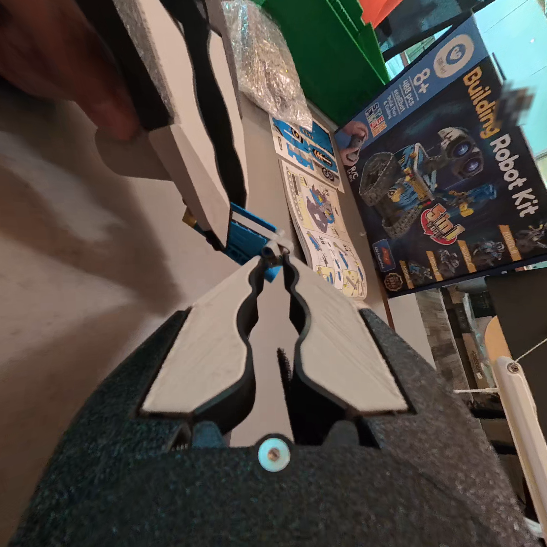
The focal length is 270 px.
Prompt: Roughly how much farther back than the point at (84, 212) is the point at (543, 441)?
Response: 0.097 m

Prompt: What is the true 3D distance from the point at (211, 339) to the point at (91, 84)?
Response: 0.113 m

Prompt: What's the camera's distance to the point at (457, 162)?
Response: 0.367 m

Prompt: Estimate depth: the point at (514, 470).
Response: 2.276 m

